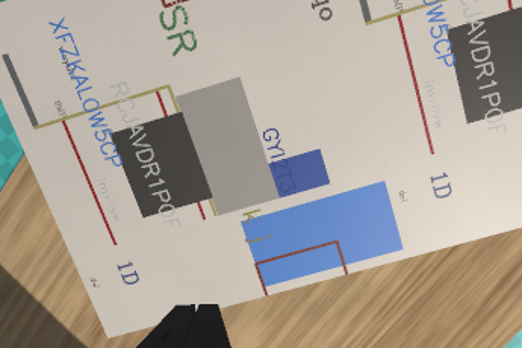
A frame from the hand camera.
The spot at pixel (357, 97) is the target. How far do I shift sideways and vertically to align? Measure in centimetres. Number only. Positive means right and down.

[+5.7, -0.9]

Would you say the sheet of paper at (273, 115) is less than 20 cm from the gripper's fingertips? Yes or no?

no

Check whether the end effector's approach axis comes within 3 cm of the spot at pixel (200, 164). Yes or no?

no

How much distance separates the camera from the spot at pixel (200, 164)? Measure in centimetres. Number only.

39.5

